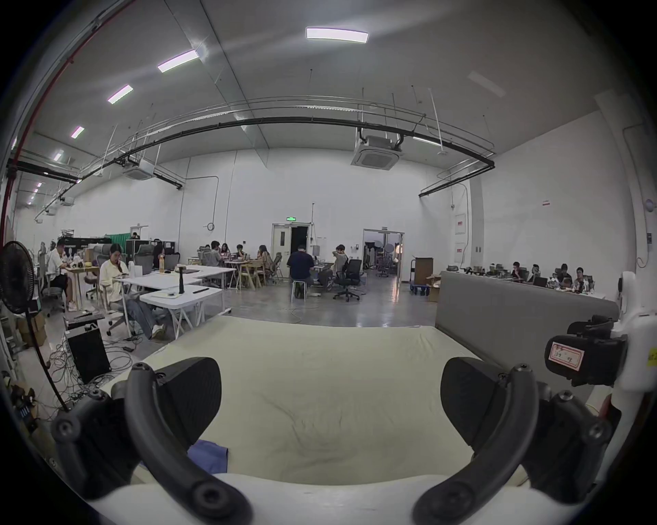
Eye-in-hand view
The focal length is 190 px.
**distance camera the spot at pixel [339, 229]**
around 7.40 m

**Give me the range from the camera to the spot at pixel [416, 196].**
around 7.45 m

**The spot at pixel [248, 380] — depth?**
around 0.76 m

